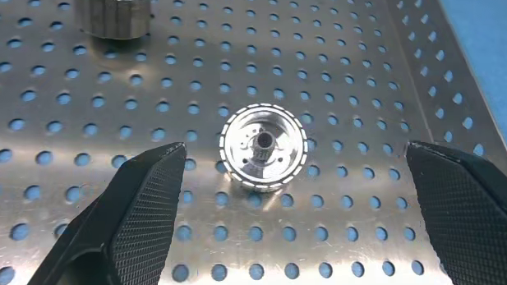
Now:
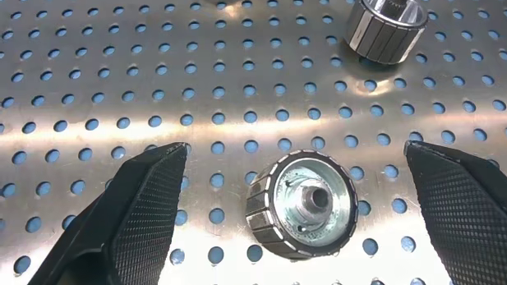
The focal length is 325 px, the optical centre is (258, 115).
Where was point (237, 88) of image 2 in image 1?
[98, 187]
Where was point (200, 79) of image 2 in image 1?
[54, 171]
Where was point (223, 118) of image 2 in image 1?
hidden
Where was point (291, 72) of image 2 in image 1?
hidden
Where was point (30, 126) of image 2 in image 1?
out of view
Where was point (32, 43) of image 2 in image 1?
out of view
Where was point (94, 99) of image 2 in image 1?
out of view
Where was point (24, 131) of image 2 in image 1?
out of view
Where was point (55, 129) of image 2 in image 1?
out of view
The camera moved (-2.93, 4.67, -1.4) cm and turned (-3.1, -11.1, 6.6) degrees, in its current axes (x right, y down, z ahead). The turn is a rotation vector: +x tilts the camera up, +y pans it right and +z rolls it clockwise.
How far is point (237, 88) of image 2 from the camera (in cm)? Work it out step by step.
In image 1: (98, 187)
Lens distortion: small
Corrected for the turn = (98, 187) rotated by (3.1, 11.1, -6.6) degrees = (179, 177)
Parallax in y = 177 − 88 = 89 px
Pixels from centre = 177 − 115 = 62 px
Depth = (focal length × move down − pixels from centre × move ahead) / parallax = (325 × 4.67 − 62 × (-1.4)) / 89 = (1517.75 − (-86.8)) / 89 = 1604.55 / 89 = 18.0 cm
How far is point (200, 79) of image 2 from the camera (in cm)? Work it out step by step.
In image 1: (54, 171)
Lens distortion: small
Corrected for the turn = (54, 171) rotated by (3.1, 11.1, -6.6) degrees = (140, 166)
Parallax in y = 166 − 79 = 87 px
Pixels from centre = 166 − 115 = 51 px
Depth = (focal length × move down − pixels from centre × move ahead) / parallax = (325 × 4.67 − 51 × (-1.4)) / 87 = (1517.75 − (-71.4)) / 87 = 1589.15 / 87 = 18.3 cm
